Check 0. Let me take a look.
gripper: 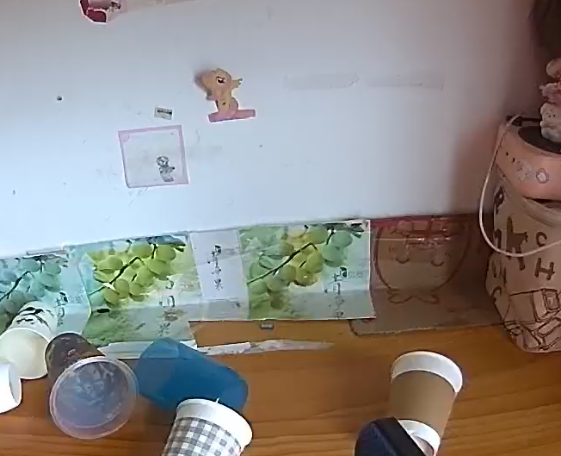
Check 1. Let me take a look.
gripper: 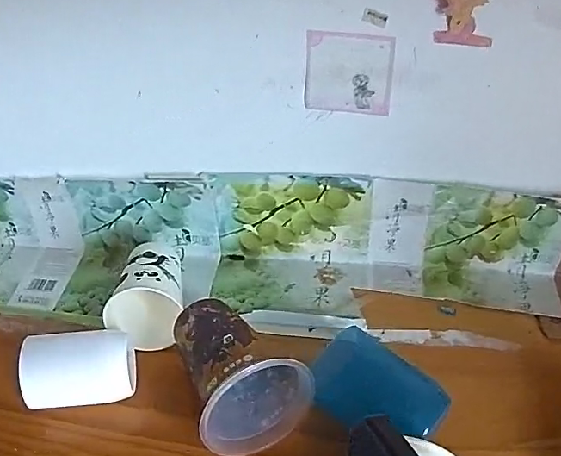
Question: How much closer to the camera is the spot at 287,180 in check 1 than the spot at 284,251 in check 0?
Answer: 5.7 in.

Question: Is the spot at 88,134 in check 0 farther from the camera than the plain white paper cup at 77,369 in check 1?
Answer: Yep.

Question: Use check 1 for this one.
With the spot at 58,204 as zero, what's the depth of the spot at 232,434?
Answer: -6.1 in.

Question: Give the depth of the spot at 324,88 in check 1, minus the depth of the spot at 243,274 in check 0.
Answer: -8.6 in.

